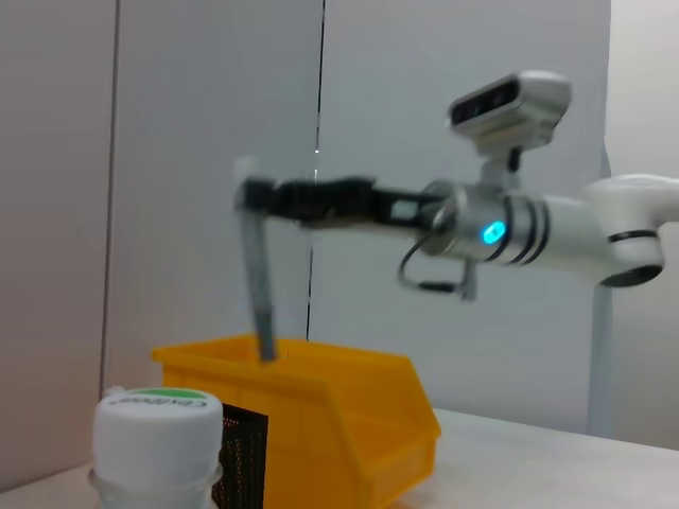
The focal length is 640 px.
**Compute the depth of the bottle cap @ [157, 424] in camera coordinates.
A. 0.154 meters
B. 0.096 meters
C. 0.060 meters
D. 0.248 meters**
A

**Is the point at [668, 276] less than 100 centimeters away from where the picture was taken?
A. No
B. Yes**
A

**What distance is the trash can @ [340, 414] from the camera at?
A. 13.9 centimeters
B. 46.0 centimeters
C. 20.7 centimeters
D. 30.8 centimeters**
B

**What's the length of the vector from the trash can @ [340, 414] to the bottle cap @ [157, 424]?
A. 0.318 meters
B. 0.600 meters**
A

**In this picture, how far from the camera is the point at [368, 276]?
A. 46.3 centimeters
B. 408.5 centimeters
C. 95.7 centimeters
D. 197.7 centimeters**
C

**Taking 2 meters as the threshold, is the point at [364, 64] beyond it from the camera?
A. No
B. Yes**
A

